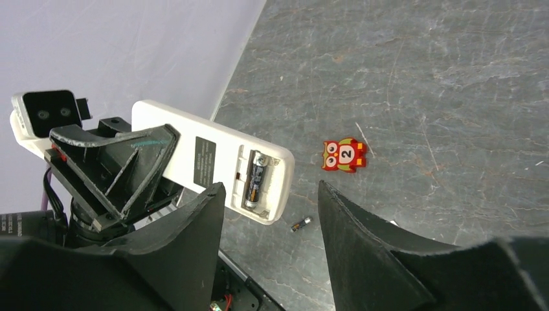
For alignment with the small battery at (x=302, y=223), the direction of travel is right.
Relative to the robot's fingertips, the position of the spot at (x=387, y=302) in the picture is lower.
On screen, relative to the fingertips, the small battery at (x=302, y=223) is lower.
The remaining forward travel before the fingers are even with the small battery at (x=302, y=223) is 13.1 centimetres.
